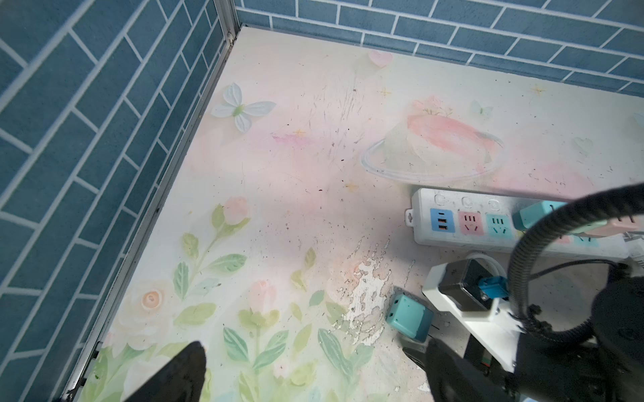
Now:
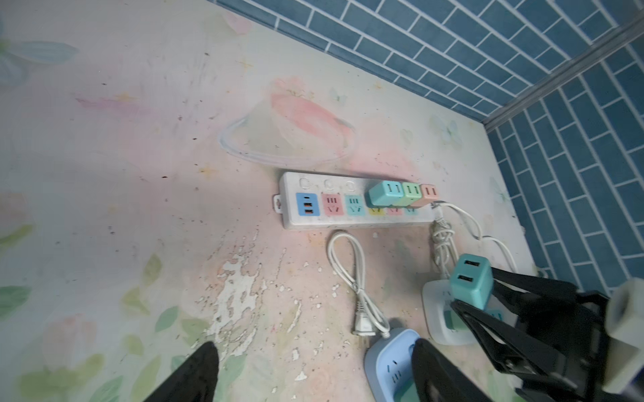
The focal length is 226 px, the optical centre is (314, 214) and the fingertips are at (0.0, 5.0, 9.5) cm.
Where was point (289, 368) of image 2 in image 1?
[412, 375]
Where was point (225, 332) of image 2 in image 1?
[357, 322]
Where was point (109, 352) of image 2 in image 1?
[282, 311]
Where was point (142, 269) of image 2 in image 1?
[303, 257]
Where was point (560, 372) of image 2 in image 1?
out of view
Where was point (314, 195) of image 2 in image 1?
[450, 212]
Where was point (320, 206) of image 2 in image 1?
[456, 224]
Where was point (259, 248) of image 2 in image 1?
[389, 255]
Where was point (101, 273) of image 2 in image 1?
[280, 255]
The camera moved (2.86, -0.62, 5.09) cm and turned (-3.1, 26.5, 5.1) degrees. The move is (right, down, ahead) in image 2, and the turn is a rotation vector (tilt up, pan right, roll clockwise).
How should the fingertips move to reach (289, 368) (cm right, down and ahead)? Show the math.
Same point in image 1: (412, 375)
Lens distortion: small
Without the rotation = (412, 375) rotated by (3.1, -26.5, -5.1) degrees = (312, 340)
Shift in y = 340 - 368 = -28 px
Pixels from centre = 340 - 214 = 126 px
Depth = (focal length * move down - pixels from centre * move ahead) / shift = (226 * (-0.62) - 126 * 5.09) / (-28) = (-140.12 - 641.34) / (-28) = -781.46 / (-28) = 27.9 cm
Right of the camera ≈ -3.1 cm
Down from the camera ≈ 17.7 cm
Offset = (right, down, depth) - fingertips = (-3.1, 17.7, 27.9) - (0.0, 5.0, 9.5) = (-3.1, 12.7, 18.4) cm
Would closing now pinch that exact spot? no
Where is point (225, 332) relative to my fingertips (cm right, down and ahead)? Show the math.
Same point in image 1: (357, 322)
Lens distortion: small
Without the rotation = (357, 322) rotated by (3.1, -26.5, -5.1) degrees = (260, 309)
Shift in x = 260 - 225 = 35 px
Pixels from centre = 260 - 314 = -54 px
Depth = (focal length * move right - pixels from centre * move ahead) / shift = (226 * 2.86 - (-54) * 5.09) / 35 = (646.36 - (-274.86)) / 35 = 921.22 / 35 = 26.3 cm
Right of the camera ≈ -10.4 cm
Down from the camera ≈ 12.8 cm
Offset = (right, down, depth) - fingertips = (-10.4, 12.8, 26.3) - (0.0, 5.0, 9.5) = (-10.4, 7.8, 16.8) cm
Would closing now pinch that exact spot? no
